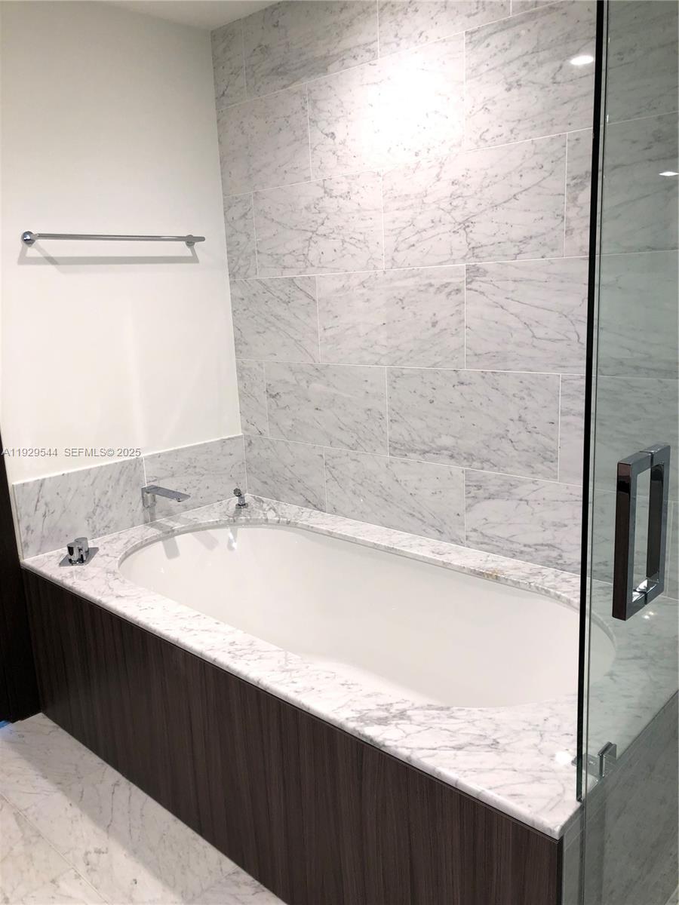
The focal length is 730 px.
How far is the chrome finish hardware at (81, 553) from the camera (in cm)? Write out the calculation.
Edges: (65, 550), (98, 550)
Physical size ≈ 10.4 cm
Apparent size = 98 - 65 = 33 px
Depth = focal length * physical size / apparent size = 730 * 10.4 / 33 = 230.1 cm
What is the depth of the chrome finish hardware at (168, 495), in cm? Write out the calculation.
Edges: (142, 501), (189, 495)
Physical size ≈ 16.9 cm
Apparent size = sqrt((189 - 142)^2 + (501 - 495)^2) = 47 px
Depth = focal length * physical size / apparent size = 730 * 16.9 / 47 = 262.5 cm
